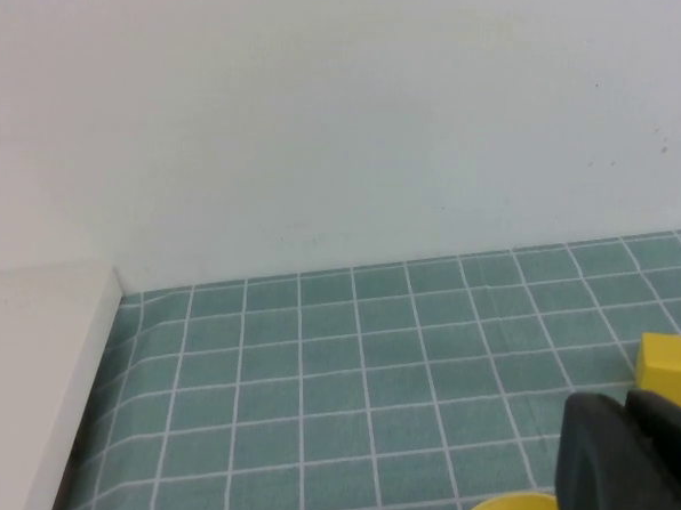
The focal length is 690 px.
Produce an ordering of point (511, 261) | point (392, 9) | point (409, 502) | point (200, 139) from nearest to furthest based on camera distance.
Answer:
point (409, 502) → point (392, 9) → point (200, 139) → point (511, 261)

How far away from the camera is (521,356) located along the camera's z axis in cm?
55.4

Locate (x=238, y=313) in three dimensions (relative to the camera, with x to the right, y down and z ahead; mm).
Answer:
(-94, 54, 638)

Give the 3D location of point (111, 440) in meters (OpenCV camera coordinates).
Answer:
(-0.174, 0.142, 0.533)

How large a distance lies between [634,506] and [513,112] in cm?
54.9

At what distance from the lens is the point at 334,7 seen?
534 mm

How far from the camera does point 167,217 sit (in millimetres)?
637

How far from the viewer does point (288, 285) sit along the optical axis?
0.67 meters

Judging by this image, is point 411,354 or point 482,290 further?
point 482,290

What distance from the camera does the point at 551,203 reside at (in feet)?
2.13

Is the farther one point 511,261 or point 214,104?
point 511,261

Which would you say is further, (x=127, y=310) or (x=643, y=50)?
(x=127, y=310)

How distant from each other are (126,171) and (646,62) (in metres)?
0.45

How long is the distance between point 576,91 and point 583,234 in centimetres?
15.0

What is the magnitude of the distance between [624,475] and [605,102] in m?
0.56

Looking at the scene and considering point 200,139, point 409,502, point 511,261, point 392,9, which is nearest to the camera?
point 409,502

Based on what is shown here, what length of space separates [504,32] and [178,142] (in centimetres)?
28.1

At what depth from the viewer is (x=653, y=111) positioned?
60.1 cm

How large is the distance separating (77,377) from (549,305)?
1.290 ft

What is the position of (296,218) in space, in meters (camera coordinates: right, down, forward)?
(-0.041, -0.034, 0.645)

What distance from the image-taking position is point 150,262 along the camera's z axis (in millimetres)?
666

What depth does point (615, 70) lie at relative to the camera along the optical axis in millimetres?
577

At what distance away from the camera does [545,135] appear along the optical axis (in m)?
0.61
